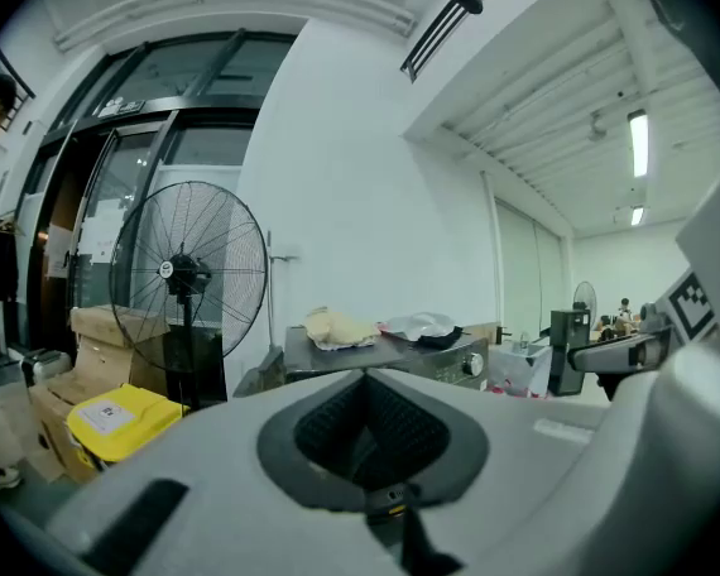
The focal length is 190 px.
pixel [397, 154] z distance from camera (m) = 1.3
pixel [524, 229] depth estimate (m) = 2.4
straight-line distance pixel [397, 154] to pixel [494, 190] (m) = 1.6
pixel [356, 281] depth estimate (m) = 1.2
